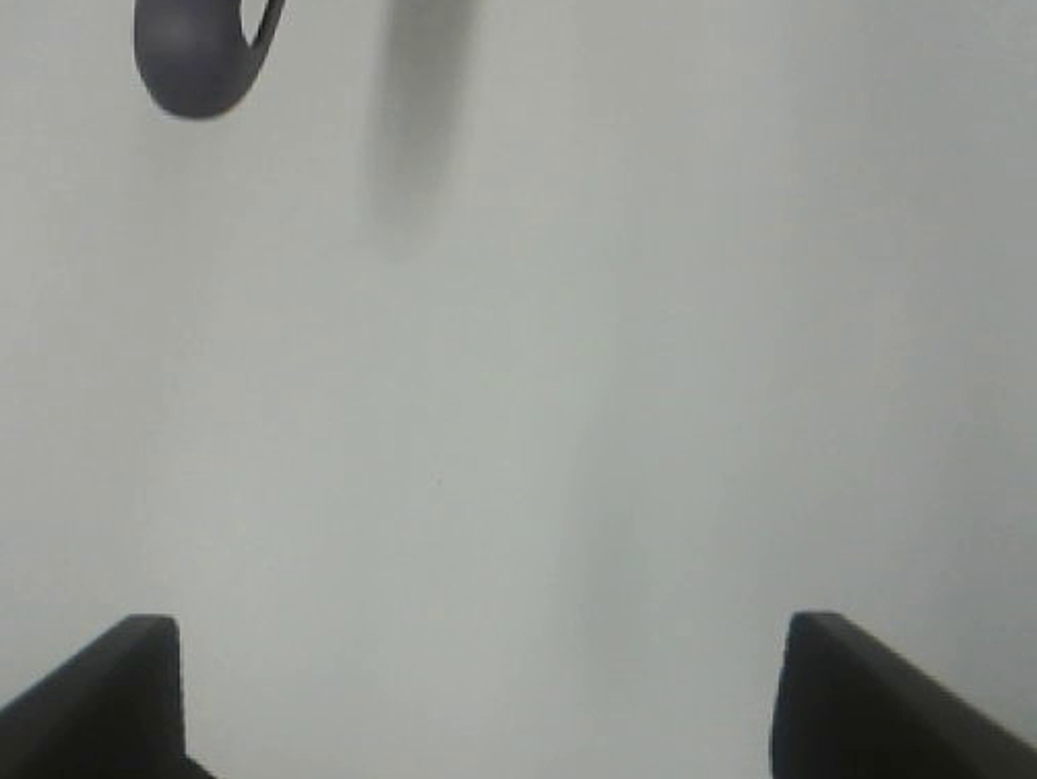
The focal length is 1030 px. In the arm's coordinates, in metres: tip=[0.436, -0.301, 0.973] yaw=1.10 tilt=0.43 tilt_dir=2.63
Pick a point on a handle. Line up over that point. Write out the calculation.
Handle: at (199, 63)
Going straight down, the gripper lands at: (449, 552)
Offset right in the image ≈ -0.057 m
Offset up in the image ≈ 0.117 m
Image right, in the arm's axes = (cos(yaw), sin(yaw)) = (cos(1.10), sin(1.10)) = (0.454, 0.891)
Image up, in the arm's axes = (-sin(yaw), cos(yaw)) = (-0.891, 0.454)
Move = offset right * image right + offset up * image up = -0.057 * (0.454, 0.891) + 0.117 * (-0.891, 0.454) = (-0.130, 0.002) m
Target = tip + move = (0.436, -0.301) + (-0.130, 0.002) = (0.306, -0.299) m
Distance to move = sqrt((-0.130)^2 + 0.002^2) = 0.130 m
Lined up before moving (within 0.02 m)? 0.130 >= 0.02, so no
